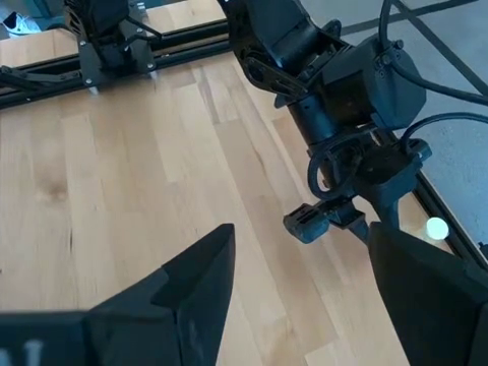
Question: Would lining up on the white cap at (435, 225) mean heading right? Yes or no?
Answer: Yes

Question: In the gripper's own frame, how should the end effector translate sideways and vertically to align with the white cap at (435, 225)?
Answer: 18.7 cm right, 13.8 cm down

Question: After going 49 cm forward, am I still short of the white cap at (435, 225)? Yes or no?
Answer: No

